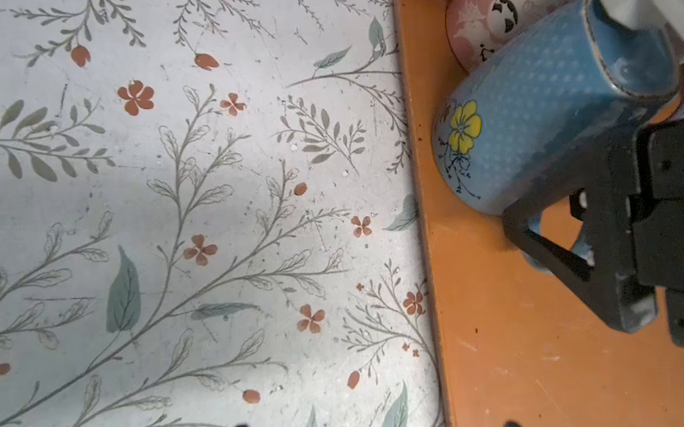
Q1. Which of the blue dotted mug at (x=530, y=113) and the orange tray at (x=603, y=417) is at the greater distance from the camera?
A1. orange tray

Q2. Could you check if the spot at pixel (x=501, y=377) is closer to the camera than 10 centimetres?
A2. no

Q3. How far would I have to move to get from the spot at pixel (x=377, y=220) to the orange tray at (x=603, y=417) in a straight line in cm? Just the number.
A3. 17.7

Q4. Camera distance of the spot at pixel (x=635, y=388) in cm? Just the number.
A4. 23.3

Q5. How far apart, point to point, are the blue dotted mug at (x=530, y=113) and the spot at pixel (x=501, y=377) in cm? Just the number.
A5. 13.5

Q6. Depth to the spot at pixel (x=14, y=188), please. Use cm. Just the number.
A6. 18.6

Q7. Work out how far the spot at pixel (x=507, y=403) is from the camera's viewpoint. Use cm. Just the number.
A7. 21.0

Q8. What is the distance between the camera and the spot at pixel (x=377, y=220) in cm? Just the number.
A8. 22.3

